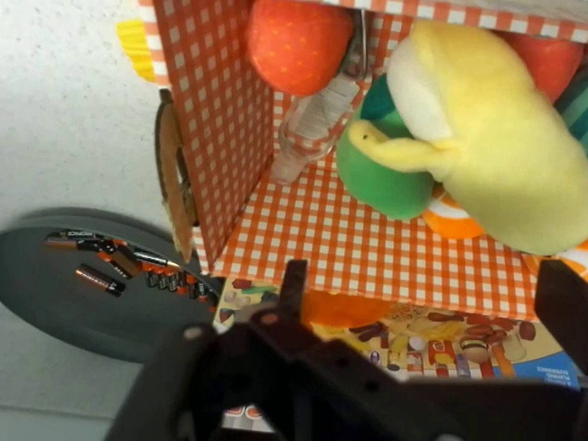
Question: I'd like the distance from the camera to the red-checked box near (208,116). A rough figure will do. Say it as you would aloud.
Answer: Two hundred nineteen millimetres.

Question: Where in the image can you see a yellow banana-like plush?
Answer: (508,141)

Question: Estimate depth: the point at (396,89). A rough figure will do. Say it as you would aloud.
Answer: One hundred ninety-nine millimetres.

